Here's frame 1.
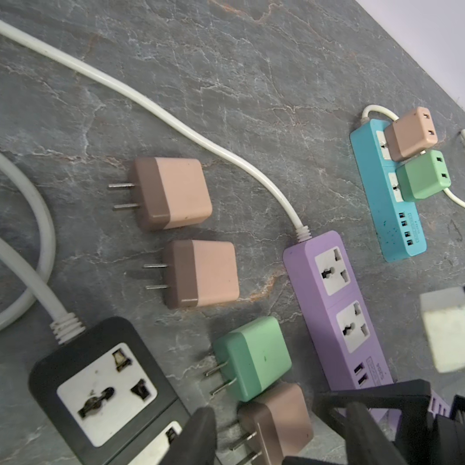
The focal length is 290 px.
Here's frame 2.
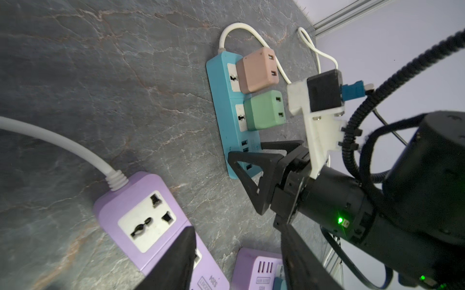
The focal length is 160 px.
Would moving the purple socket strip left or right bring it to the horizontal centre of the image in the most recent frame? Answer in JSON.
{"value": "right"}
